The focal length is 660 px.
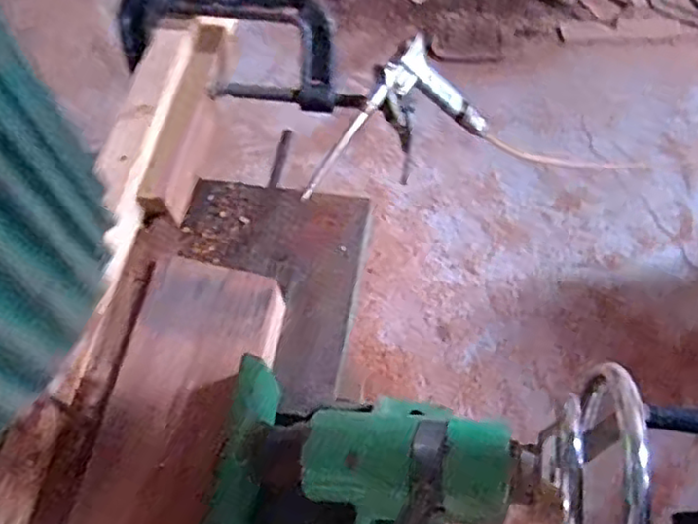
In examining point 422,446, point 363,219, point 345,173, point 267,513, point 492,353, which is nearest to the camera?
point 422,446

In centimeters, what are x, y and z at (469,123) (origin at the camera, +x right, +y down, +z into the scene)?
(12.6, -14.3, 68.6)

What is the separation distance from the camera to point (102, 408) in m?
0.495

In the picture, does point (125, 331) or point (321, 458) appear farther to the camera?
point (125, 331)

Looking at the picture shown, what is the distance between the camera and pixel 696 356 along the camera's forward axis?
1.491m

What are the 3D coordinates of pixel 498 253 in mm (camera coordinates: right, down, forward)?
(357, -19, 1544)

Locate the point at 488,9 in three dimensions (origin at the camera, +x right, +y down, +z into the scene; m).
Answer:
(0.398, -0.713, 1.900)

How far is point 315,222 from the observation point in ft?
1.999

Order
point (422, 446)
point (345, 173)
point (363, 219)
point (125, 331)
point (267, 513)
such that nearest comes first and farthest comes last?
point (422, 446) → point (267, 513) → point (125, 331) → point (363, 219) → point (345, 173)

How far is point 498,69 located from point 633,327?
2.548 ft

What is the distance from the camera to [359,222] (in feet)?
1.987

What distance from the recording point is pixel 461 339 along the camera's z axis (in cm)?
145.1

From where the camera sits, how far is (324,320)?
1.836 feet

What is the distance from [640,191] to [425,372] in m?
0.693

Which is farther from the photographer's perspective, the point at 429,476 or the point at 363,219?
the point at 363,219

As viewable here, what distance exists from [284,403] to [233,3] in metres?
0.357

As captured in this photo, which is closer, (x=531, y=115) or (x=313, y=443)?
(x=313, y=443)

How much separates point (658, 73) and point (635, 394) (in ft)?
5.165

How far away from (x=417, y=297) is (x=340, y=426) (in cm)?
106.8

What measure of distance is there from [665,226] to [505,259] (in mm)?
408

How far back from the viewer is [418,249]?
1.555 m

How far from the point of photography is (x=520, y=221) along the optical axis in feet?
5.195

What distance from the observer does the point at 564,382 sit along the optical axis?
4.540 ft
